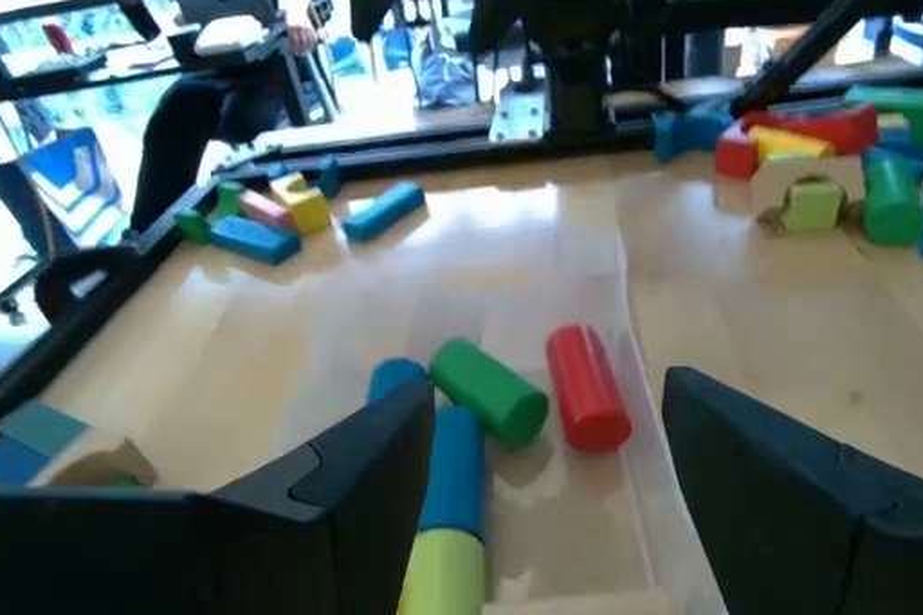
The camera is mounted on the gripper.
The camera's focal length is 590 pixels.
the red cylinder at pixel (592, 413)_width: 1.1 inches.
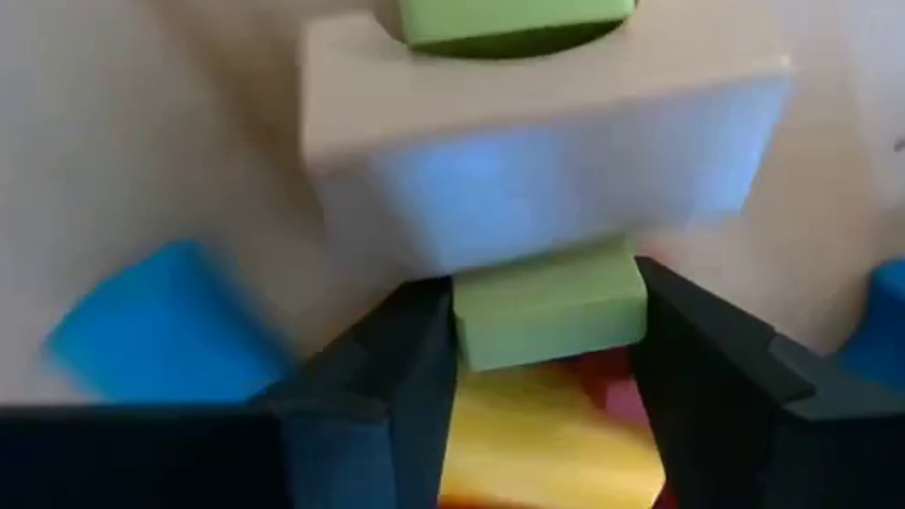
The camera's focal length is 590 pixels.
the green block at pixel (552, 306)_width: 0.6 inches.
